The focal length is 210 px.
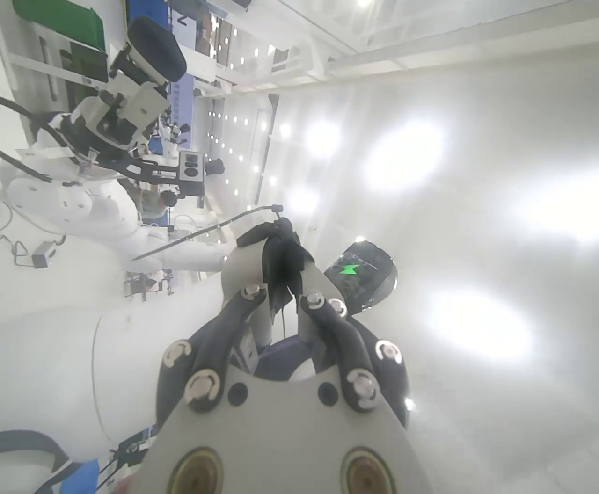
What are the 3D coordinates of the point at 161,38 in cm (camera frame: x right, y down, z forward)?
(-13.9, -22.6, 22.9)

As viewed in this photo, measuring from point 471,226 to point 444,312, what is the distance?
4.857 ft

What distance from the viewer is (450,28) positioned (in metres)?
3.19

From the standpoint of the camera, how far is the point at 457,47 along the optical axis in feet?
10.08

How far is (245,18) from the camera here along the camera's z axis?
4051 millimetres

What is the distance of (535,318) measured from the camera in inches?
106.70

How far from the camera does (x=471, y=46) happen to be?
2.96 meters

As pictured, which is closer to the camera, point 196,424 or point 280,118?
point 196,424

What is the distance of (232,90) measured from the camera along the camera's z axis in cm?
587.9

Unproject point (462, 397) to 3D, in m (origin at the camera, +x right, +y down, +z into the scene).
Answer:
(2.813, 2.452, 3.368)

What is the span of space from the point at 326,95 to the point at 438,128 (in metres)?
2.75

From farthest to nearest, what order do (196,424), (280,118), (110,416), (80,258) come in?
1. (280,118)
2. (80,258)
3. (110,416)
4. (196,424)

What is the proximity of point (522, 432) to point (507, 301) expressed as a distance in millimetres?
1797

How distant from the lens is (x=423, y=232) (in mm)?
3780

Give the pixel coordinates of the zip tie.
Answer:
(182, 239)

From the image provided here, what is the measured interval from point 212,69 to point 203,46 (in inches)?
16.60

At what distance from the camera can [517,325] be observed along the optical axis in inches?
112.09

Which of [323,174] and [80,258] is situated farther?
[323,174]
